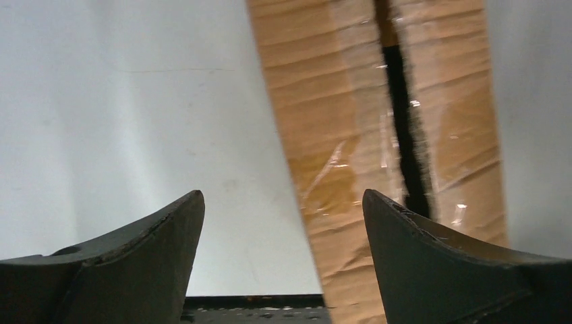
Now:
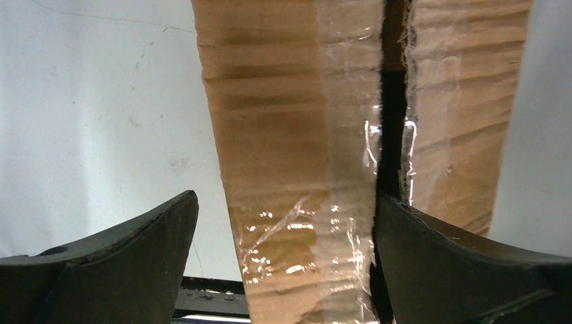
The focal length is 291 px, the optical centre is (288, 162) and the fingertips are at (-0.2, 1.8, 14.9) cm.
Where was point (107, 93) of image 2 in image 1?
[166, 130]
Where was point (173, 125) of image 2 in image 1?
[223, 150]
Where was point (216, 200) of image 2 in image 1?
[265, 212]
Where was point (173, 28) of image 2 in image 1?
[217, 70]
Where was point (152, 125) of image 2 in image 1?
[206, 153]
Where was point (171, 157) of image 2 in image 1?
[224, 179]
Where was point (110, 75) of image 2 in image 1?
[168, 115]
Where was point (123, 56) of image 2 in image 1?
[178, 98]
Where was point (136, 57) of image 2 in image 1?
[189, 97]
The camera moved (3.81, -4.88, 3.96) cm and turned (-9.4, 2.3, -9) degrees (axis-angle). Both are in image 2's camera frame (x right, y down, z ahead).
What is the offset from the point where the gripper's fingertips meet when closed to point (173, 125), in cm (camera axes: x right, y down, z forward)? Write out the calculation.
Same point in image 1: (223, 150)
Lens distortion: small
Without the rotation = (223, 150) rotated by (9.4, -2.3, 9) degrees = (216, 90)
Parallax in x = 216 − 173 = 43 px
Pixels from centre = 216 − 288 = -72 px
Depth = (focal length × move right − pixels from centre × move ahead) / parallax = (291 × 3.81 − (-72) × 3.96) / 43 = (1108.71 − (-285.12)) / 43 = 1393.83 / 43 = 32.4 cm
Right of the camera = (x − centre x) × depth / focal length = (173 − 288) × 32.4 / 291 = -12.8 cm
Down from the camera = (y − centre y) × depth / focal length = (125 − 162) × 32.4 / 291 = -4.1 cm
Offset = (right, down, depth) − fingertips = (-12.8, -4.1, 32.4) − (-0.2, 1.8, 14.9) = (-12.6, -5.9, 17.5) cm
Between the fingers? no
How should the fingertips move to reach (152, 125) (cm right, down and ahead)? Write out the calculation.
Same point in image 1: (206, 153)
Lens distortion: small
Without the rotation = (206, 153) rotated by (9.4, -2.3, 9) degrees = (198, 90)
Parallax in x = 198 − 152 = 46 px
Pixels from centre = 198 − 288 = -90 px
Depth = (focal length × move right − pixels from centre × move ahead) / parallax = (291 × 3.81 − (-90) × 3.96) / 46 = (1108.71 − (-356.4)) / 46 = 1465.11 / 46 = 31.9 cm
Right of the camera = (x − centre x) × depth / focal length = (152 − 288) × 31.9 / 291 = -14.9 cm
Down from the camera = (y − centre y) × depth / focal length = (125 − 162) × 31.9 / 291 = -4.1 cm
Offset = (right, down, depth) − fingertips = (-14.9, -4.1, 31.9) − (-0.2, 1.8, 14.9) = (-14.7, -5.9, 17.0) cm
Between the fingers? no
